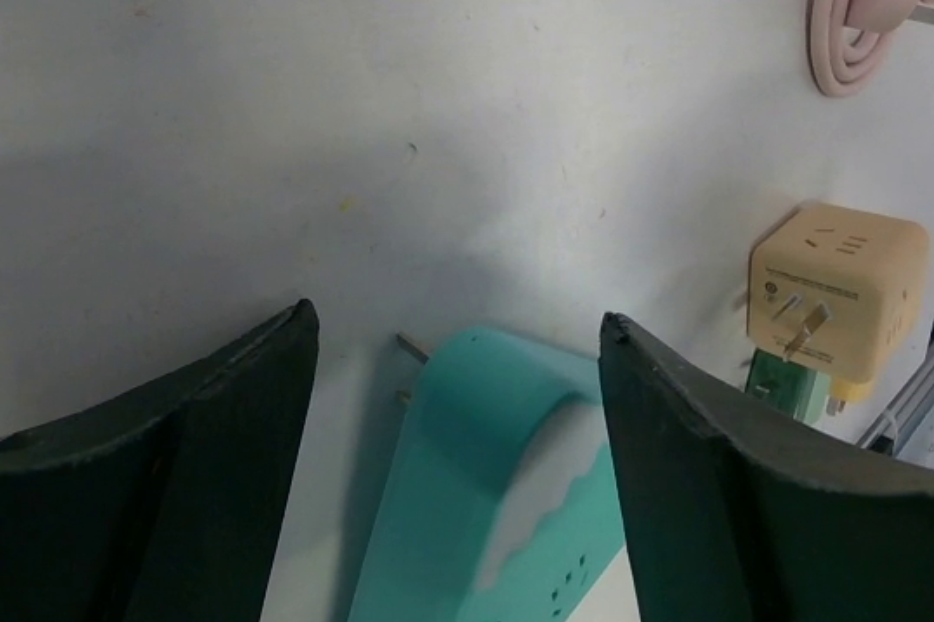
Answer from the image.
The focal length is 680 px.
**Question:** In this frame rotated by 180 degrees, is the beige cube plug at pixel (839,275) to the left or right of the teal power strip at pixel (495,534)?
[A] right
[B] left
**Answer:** [B] left

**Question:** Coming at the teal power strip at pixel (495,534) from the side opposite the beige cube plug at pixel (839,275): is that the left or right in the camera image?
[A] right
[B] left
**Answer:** [B] left

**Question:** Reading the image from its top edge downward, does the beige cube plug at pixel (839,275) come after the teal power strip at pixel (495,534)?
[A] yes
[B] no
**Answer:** [B] no

